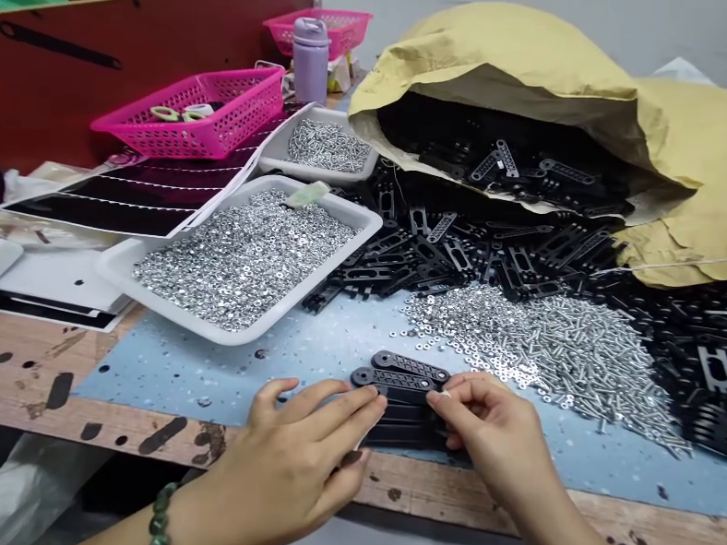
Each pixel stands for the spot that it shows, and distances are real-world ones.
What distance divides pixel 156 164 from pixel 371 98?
328mm

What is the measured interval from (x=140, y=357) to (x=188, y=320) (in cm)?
8.2

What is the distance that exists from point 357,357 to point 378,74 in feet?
1.351

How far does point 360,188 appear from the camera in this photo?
0.387 meters

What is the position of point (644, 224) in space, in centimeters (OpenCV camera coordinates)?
(38.0, -8.7, 38.8)

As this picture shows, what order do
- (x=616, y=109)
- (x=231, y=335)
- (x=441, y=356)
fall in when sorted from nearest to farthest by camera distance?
1. (x=231, y=335)
2. (x=441, y=356)
3. (x=616, y=109)

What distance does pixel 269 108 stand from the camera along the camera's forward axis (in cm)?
44.8

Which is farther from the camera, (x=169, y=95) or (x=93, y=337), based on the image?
(x=169, y=95)

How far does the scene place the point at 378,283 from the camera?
1.134ft

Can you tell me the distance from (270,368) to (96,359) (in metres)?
0.153

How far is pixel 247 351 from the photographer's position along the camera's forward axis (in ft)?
0.934

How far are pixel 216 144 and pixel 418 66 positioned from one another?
27.6 cm

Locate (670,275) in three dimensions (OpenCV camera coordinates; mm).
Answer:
(362, 5, 340)

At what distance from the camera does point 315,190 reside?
33.9 cm

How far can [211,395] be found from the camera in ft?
0.845

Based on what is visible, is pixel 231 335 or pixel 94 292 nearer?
pixel 231 335

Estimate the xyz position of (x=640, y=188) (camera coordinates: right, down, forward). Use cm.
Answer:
(40.4, -16.4, 41.6)

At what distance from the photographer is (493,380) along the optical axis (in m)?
0.255

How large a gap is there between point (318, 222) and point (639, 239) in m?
0.427

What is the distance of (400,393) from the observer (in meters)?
0.261

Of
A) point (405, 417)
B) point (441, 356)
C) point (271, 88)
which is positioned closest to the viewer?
point (405, 417)

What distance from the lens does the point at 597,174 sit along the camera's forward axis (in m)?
0.409
